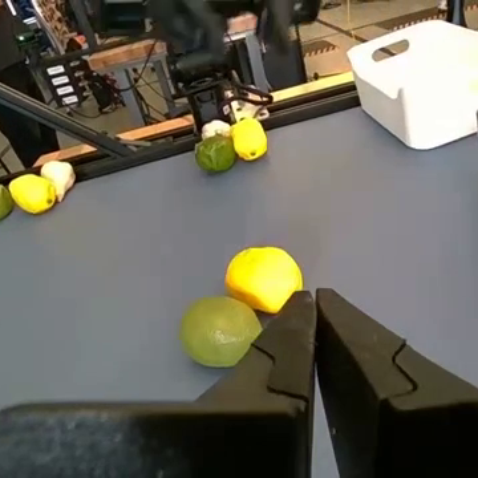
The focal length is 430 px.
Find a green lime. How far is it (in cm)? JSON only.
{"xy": [221, 325], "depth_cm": 29.1}
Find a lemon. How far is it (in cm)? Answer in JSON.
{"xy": [32, 187], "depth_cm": 57.4}
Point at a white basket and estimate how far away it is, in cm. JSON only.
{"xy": [424, 88], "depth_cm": 45.9}
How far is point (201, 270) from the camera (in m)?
0.41
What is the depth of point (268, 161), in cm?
57.2
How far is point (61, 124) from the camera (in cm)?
61.2
